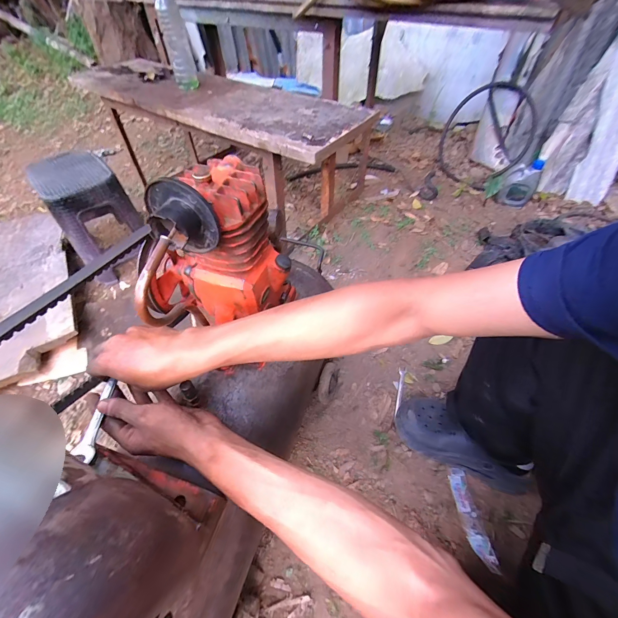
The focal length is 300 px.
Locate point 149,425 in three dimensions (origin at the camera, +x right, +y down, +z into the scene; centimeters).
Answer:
(-16.2, 11.9, 30.5)

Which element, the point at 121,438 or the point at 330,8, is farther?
the point at 330,8

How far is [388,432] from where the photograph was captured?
2.181 ft

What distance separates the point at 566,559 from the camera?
0.314 m

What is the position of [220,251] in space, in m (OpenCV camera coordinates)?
(-0.102, -0.066, 0.345)

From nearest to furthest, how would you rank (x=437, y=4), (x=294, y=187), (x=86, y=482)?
(x=86, y=482), (x=437, y=4), (x=294, y=187)

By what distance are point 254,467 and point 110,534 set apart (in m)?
0.161

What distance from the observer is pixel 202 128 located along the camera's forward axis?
78.5cm

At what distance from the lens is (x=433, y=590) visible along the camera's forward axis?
0.238 metres

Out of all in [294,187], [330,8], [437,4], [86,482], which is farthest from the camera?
[294,187]

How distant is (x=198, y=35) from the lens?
2.046m

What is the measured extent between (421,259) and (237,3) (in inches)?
34.88

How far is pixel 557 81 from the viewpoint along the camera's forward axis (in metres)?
1.178

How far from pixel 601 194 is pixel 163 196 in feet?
5.251

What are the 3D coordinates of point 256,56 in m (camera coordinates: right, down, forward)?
(-0.358, -1.732, 2.050)

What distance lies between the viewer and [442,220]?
118.2 centimetres

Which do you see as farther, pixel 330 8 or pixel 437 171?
pixel 437 171

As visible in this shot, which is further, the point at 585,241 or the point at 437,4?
the point at 437,4

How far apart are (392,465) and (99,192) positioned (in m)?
1.013

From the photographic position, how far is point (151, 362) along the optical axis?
30.9 centimetres

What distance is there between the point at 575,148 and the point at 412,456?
1.342 metres

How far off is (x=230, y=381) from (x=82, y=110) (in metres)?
2.524

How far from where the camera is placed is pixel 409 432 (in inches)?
23.55
